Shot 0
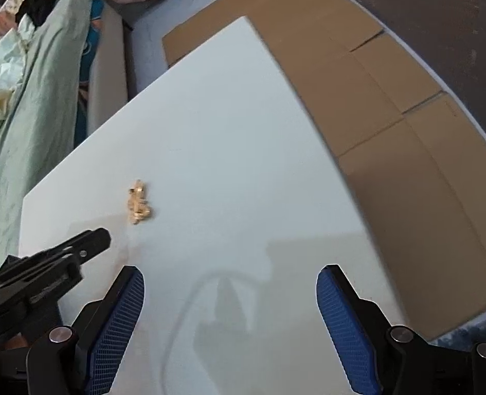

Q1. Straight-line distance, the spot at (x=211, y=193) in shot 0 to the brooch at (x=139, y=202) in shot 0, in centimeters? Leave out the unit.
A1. 8.0

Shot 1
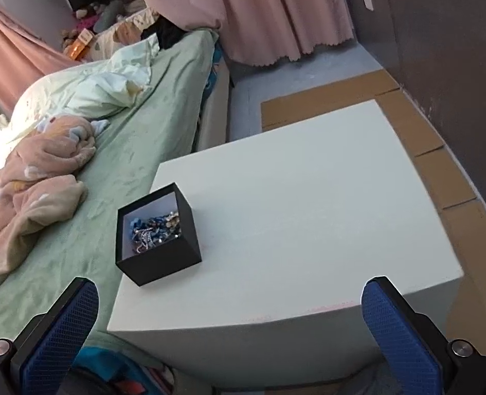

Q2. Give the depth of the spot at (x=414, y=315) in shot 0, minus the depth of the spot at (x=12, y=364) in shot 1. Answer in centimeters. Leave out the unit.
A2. 43.9

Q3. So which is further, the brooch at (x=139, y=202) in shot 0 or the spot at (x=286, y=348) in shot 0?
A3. brooch at (x=139, y=202) in shot 0

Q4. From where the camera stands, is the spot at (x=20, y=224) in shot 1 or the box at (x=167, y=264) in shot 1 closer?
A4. box at (x=167, y=264) in shot 1

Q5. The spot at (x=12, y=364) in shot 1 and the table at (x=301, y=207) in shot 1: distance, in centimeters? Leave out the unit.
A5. 39.3

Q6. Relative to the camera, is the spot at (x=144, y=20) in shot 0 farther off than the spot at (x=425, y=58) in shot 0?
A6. yes

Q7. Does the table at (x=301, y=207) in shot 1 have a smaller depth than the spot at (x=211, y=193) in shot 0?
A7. no

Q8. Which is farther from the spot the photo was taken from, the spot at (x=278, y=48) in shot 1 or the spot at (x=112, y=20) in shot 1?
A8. spot at (x=112, y=20) in shot 1

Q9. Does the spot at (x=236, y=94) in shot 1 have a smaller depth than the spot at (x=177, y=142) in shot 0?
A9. no

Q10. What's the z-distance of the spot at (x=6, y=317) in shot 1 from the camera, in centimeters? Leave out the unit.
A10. 48.7

